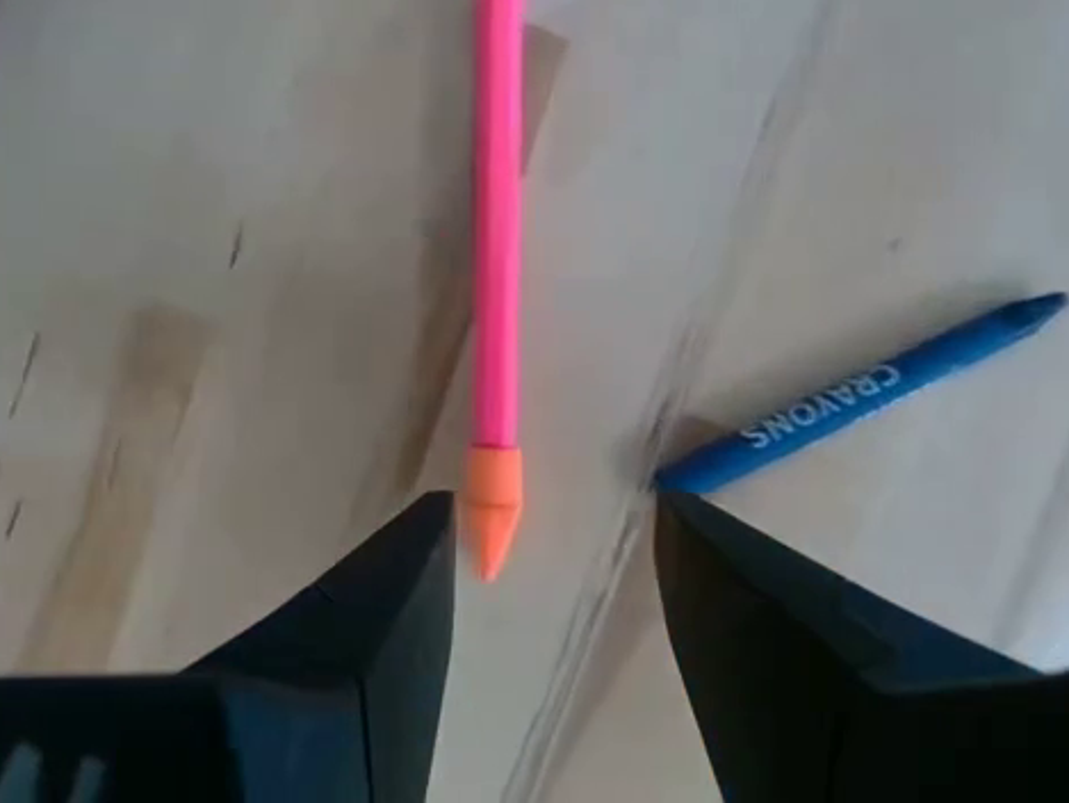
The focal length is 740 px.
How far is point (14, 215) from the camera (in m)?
0.128
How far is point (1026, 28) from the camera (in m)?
0.143
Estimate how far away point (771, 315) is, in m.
0.144
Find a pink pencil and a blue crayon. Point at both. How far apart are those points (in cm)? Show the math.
Pink pencil: pixel (493, 464), depth ≈ 13.8 cm
Blue crayon: pixel (828, 411), depth ≈ 14.3 cm
Offset across the image ≈ 6.6 cm
Depth offset = 14.3 − 13.8 = 0.5 cm
Total distance = √(offset across the image² + depth offset²) = √(6.6² + 0.5²) = 6.6 cm
